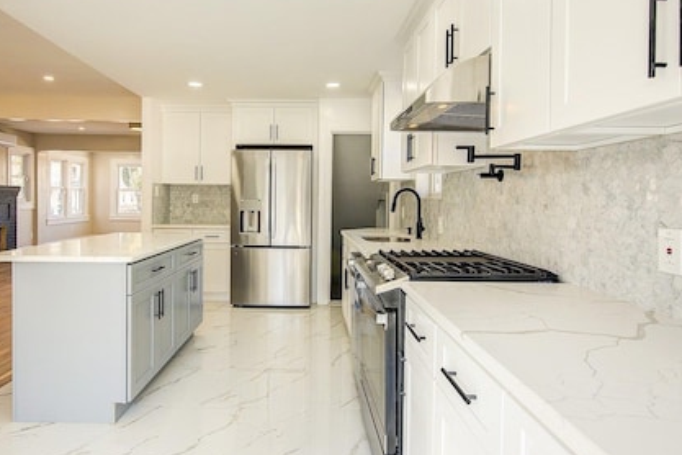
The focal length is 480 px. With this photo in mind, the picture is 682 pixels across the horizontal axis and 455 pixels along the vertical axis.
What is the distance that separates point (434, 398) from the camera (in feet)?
4.91

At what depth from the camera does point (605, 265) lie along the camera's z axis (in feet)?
5.46

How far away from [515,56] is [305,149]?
3986 mm

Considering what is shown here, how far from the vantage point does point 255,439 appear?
2543mm

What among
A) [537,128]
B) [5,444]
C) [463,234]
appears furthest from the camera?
[463,234]

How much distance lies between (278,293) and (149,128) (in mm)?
2465

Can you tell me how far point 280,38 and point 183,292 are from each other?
2018 mm

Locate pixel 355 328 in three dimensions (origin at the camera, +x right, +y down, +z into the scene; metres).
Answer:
(0.08, 0.59, 2.95)

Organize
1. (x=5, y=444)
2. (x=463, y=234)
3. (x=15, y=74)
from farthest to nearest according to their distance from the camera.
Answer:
(x=15, y=74) → (x=463, y=234) → (x=5, y=444)

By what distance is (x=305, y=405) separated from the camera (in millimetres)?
2973

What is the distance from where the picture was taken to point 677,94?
37.2 inches

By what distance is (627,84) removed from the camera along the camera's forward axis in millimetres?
1070

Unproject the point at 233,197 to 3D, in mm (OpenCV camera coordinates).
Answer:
(-1218, -343, 5313)

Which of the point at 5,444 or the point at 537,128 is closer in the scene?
the point at 537,128

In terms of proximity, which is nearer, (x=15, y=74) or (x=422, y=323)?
(x=422, y=323)

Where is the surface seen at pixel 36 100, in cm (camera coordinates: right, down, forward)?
(-406, -169, 605)

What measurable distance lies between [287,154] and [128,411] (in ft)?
10.3

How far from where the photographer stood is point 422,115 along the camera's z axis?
2031mm

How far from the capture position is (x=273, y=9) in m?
2.79

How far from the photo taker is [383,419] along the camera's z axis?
2004 millimetres

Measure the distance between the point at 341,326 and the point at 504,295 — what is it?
3234mm

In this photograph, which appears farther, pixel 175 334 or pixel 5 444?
pixel 175 334

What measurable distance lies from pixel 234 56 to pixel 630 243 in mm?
3164
